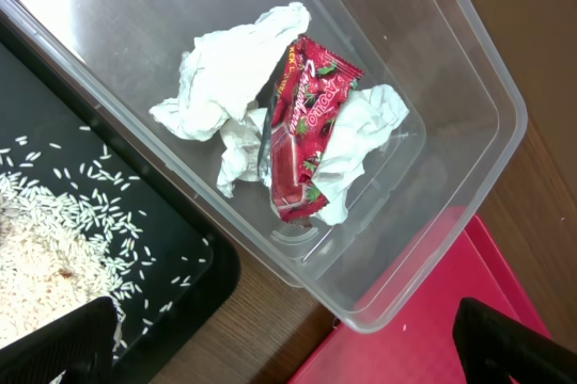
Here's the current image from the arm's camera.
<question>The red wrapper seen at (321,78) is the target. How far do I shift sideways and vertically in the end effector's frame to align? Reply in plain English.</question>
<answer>Move the gripper 23mm right and 38mm up.</answer>
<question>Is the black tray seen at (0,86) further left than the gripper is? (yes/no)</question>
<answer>Yes</answer>
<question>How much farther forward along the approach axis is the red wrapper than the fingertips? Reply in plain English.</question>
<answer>I'd say 181mm.</answer>
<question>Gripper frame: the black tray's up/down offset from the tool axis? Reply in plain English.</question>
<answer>You need 40mm up.</answer>
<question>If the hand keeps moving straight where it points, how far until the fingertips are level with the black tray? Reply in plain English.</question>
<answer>Around 137mm forward.</answer>
